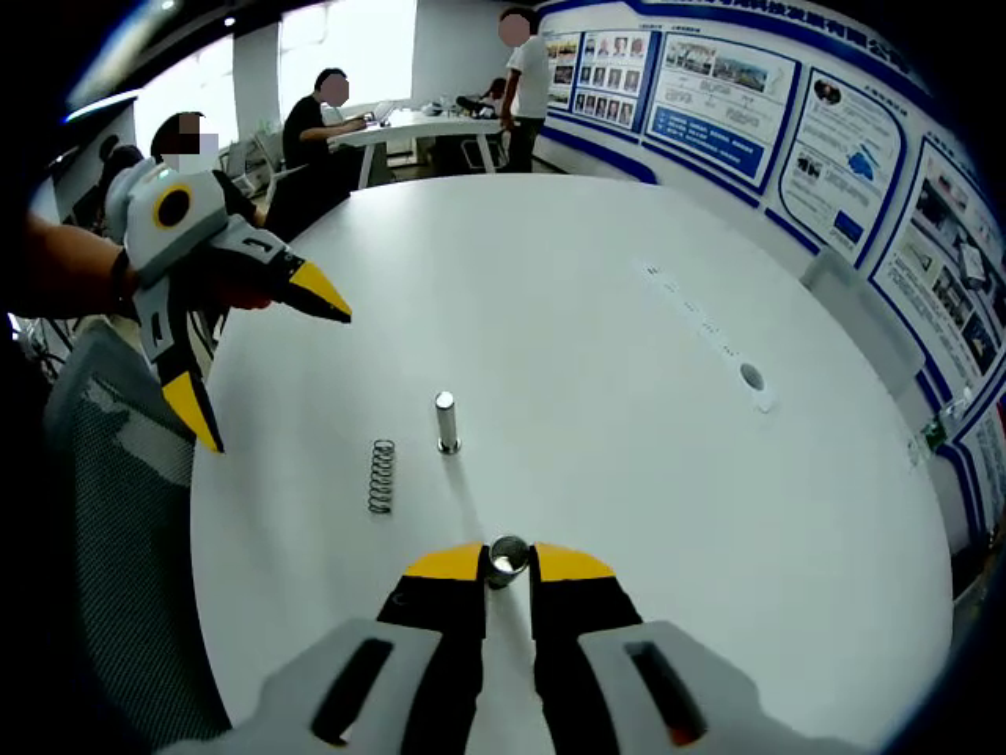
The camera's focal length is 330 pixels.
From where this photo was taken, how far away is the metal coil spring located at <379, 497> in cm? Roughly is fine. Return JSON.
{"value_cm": 20}
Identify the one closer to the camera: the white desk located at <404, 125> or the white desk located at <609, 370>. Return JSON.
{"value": "white desk located at <609, 370>"}
